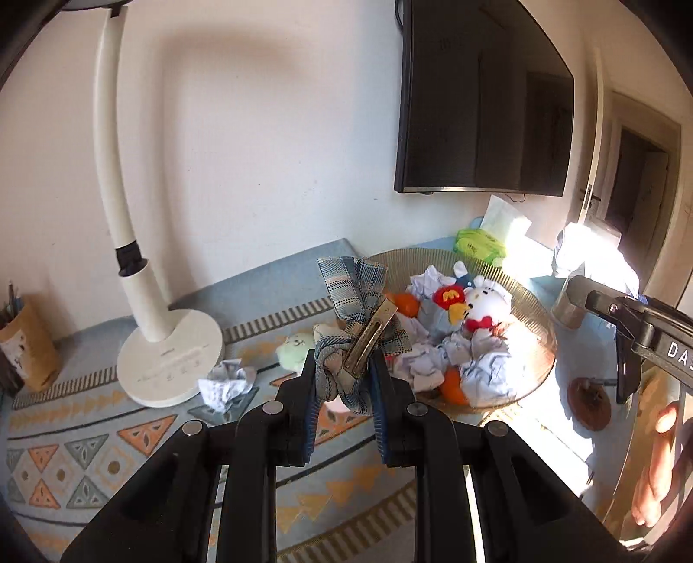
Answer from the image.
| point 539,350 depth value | 9 inches. |
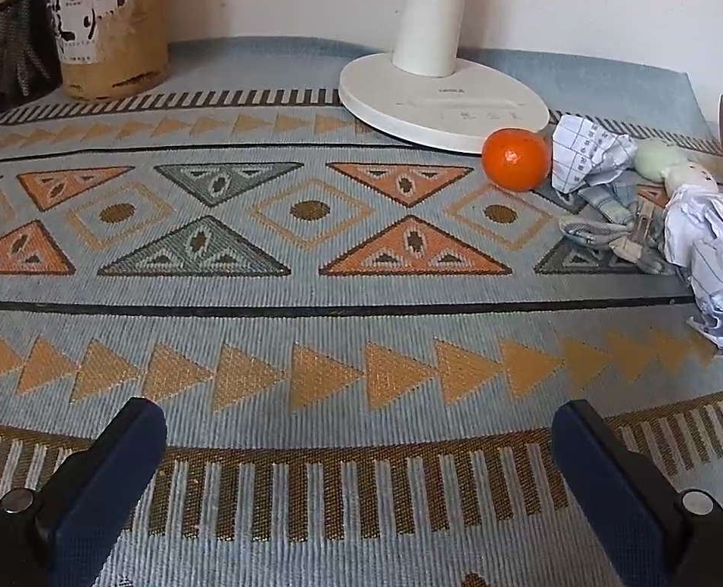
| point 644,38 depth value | 15 inches. |
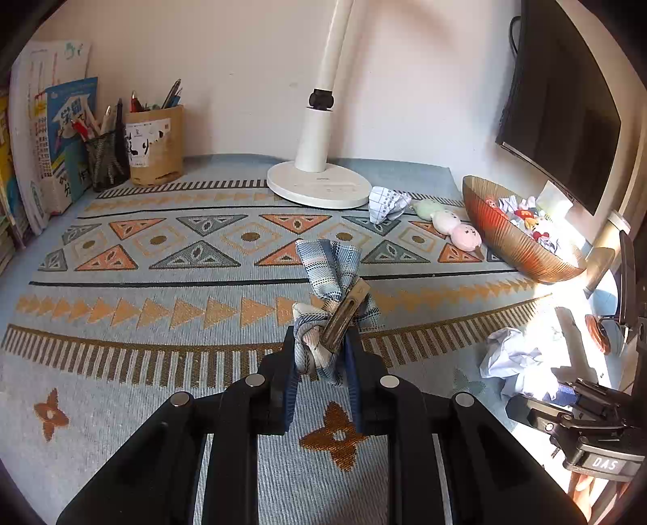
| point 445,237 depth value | 12 inches. |
